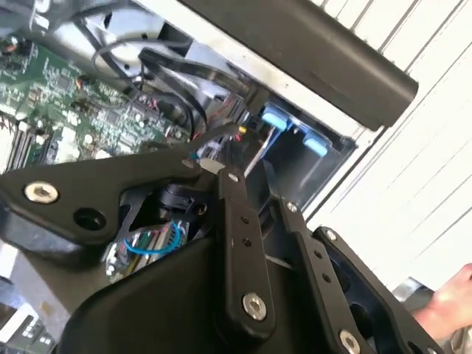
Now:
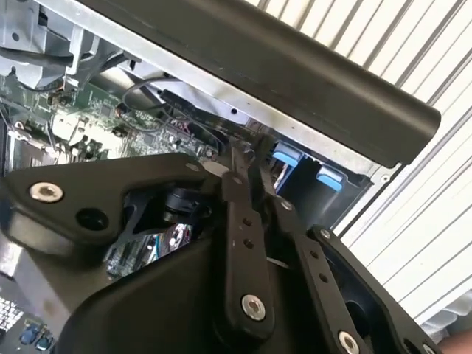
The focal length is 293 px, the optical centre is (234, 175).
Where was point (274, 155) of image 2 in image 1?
[264, 116]
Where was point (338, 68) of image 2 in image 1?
[333, 28]
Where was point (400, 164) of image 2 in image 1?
[383, 126]
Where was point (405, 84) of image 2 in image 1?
hidden
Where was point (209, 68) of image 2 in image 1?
[207, 15]
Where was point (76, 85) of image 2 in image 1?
[46, 26]
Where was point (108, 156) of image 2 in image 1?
[63, 134]
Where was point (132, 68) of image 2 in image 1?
[106, 26]
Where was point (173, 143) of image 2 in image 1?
[140, 122]
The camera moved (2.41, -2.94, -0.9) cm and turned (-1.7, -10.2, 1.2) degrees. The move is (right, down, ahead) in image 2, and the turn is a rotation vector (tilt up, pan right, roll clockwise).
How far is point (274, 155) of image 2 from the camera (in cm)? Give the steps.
In image 1: (264, 116)
Lens distortion: small
Corrected for the turn = (264, 116) rotated by (1.7, 10.2, -1.2) degrees = (317, 103)
Shift in y = 103 − 155 = -52 px
Pixels from centre = 103 − 175 = -72 px
Depth = (focal length × move down − pixels from centre × move ahead) ÷ shift = (293 × (-2.94) − (-72) × (-0.9)) ÷ (-52) = (-861.42 − 64.8) ÷ (-52) = -926.22 ÷ (-52) = 17.8 cm
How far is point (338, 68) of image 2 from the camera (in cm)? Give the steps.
In image 1: (333, 28)
Lens distortion: small
Corrected for the turn = (333, 28) rotated by (1.7, 10.2, -1.2) degrees = (394, 1)
Shift in y = 1 − 68 = -67 px
Pixels from centre = 1 − 175 = -174 px
Depth = (focal length × move down − pixels from centre × move ahead) ÷ shift = (293 × (-2.94) − (-174) × (-0.9)) ÷ (-67) = (-861.42 − 156.6) ÷ (-67) = -1018.02 ÷ (-67) = 15.2 cm
